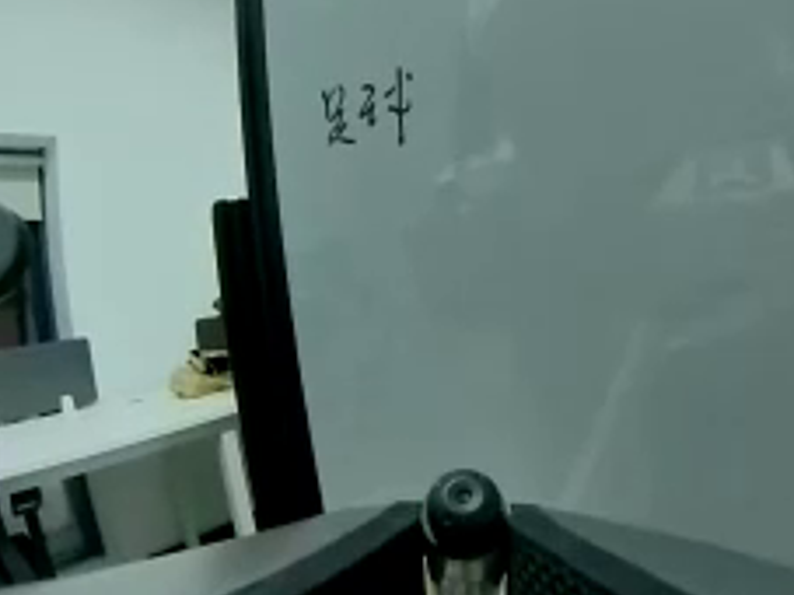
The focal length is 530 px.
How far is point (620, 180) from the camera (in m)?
0.159
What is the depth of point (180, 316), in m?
2.146
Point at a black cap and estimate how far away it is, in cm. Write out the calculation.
Position in the image: (459, 519)
Endpoints: (466, 470), (466, 558)
Apparent size = 558 - 470 = 88 px
Real size: about 1.4 cm
Depth = focal length * real size / apparent size = 530 * 1.4 / 88 = 8.4 cm
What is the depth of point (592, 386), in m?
0.169
